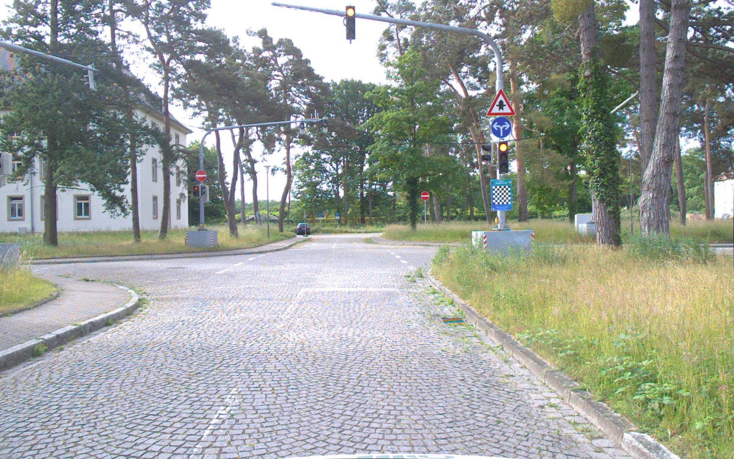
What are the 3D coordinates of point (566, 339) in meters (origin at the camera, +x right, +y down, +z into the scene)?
(2.13, 1.20, 6.80)

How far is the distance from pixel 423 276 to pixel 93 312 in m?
8.76

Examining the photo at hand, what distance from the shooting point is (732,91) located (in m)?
20.7

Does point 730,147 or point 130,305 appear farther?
point 730,147

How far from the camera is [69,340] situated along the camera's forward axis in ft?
28.7

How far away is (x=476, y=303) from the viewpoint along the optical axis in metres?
10.9

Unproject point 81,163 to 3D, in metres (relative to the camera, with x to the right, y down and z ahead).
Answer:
(-13.20, -2.70, 27.96)

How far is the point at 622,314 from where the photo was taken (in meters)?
6.08

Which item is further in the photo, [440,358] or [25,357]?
[25,357]

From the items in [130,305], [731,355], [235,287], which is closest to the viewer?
[731,355]

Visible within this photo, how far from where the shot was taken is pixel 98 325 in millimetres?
9835

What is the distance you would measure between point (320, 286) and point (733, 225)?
28.6m

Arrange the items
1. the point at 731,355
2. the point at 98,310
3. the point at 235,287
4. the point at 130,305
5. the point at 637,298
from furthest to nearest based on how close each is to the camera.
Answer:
the point at 235,287 > the point at 130,305 > the point at 98,310 > the point at 637,298 > the point at 731,355

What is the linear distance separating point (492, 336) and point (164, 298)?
26.5 feet

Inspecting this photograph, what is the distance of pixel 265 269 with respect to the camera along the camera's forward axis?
20.3m

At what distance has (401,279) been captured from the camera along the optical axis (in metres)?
16.1

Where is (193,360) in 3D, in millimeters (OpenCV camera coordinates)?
(-1976, 1413, 6792)

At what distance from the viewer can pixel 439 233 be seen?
41765mm

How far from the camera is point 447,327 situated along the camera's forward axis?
9.22m

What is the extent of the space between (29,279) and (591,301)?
11.1m

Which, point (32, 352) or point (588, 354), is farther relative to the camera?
point (32, 352)

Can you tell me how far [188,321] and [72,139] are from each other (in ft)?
79.8

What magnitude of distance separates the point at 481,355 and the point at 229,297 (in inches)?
282
